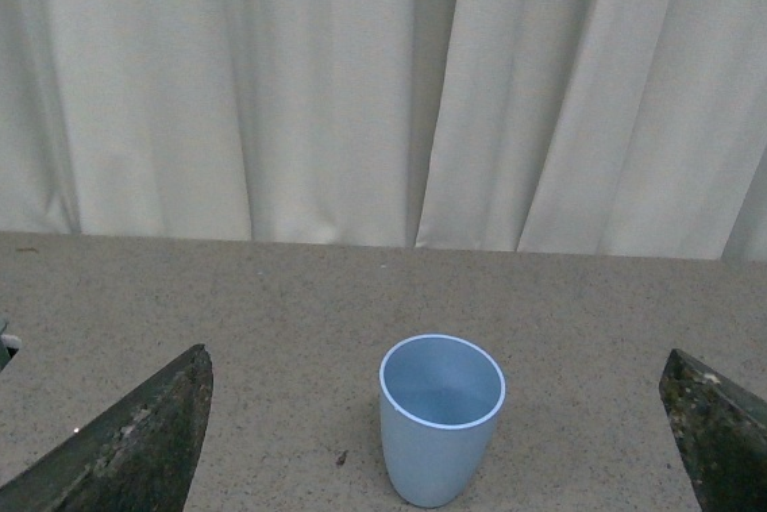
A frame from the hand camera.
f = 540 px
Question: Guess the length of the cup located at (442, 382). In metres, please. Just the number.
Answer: 0.114

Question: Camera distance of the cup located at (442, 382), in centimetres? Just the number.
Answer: 38.9

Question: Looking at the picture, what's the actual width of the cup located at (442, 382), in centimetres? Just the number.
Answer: 7.1

